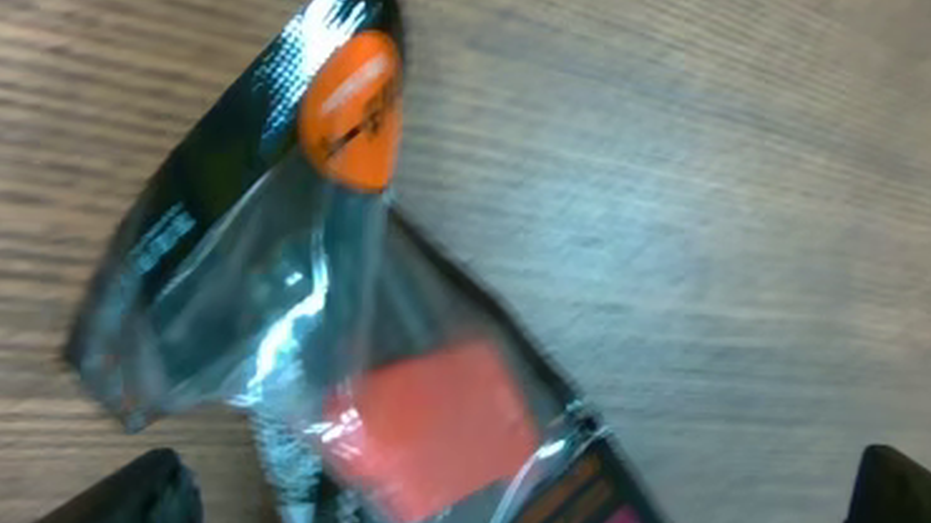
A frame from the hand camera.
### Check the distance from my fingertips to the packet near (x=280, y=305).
roughly 3.7 cm

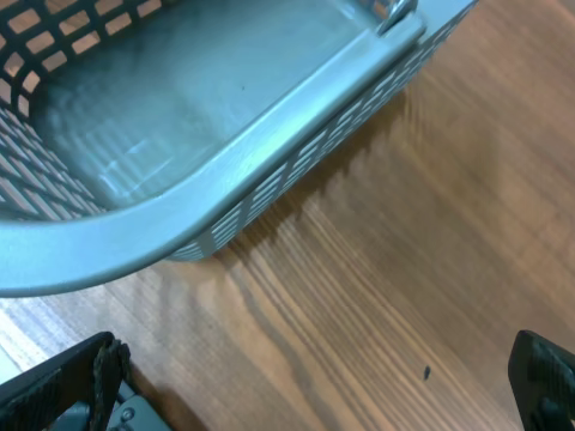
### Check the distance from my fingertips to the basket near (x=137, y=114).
roughly 36.5 cm

